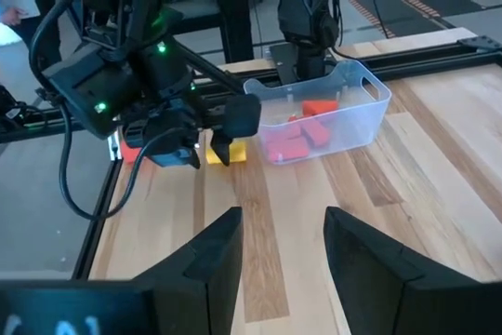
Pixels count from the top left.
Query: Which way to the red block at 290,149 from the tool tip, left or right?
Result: Right!
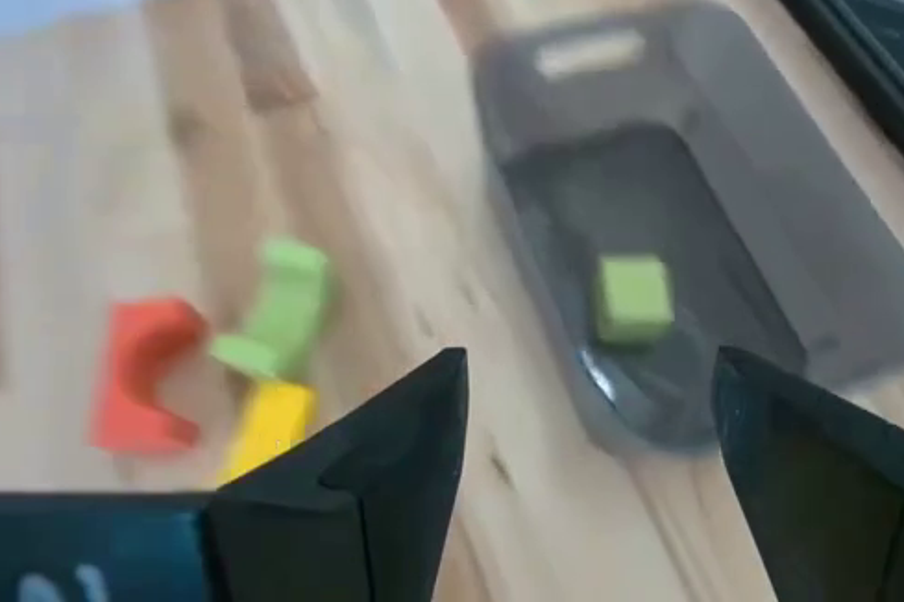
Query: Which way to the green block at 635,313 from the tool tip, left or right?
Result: Right!
